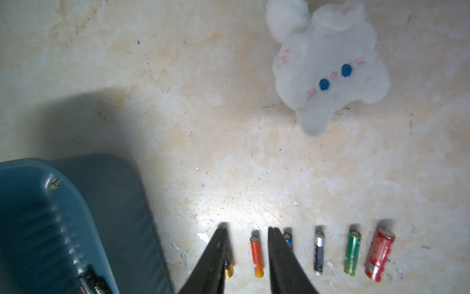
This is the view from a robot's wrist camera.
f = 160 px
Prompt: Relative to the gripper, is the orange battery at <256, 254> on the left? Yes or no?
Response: no

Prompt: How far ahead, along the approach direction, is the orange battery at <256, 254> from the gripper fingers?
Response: 48 mm from the fingertips.

